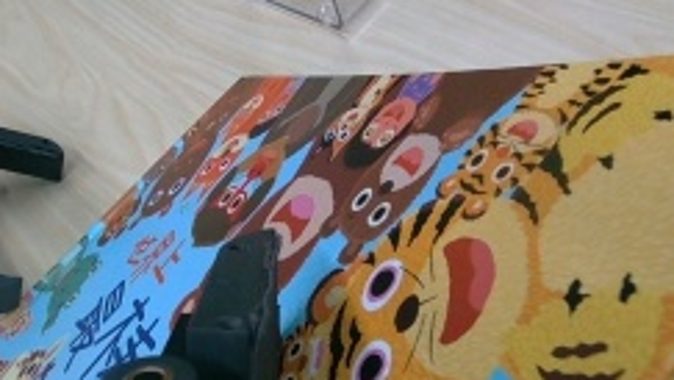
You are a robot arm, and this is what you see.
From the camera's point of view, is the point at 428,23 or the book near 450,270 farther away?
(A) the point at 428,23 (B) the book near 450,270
(A) the point at 428,23
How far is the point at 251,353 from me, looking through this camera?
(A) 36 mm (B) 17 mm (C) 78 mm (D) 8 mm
(C) 78 mm
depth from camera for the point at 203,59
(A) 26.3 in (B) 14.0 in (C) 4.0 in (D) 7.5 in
(B) 14.0 in
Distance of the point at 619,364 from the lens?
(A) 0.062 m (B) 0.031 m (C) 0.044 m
(A) 0.062 m
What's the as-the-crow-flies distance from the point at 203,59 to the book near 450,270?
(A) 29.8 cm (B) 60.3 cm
(A) 29.8 cm
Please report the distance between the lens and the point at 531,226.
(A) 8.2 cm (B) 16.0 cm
(A) 8.2 cm
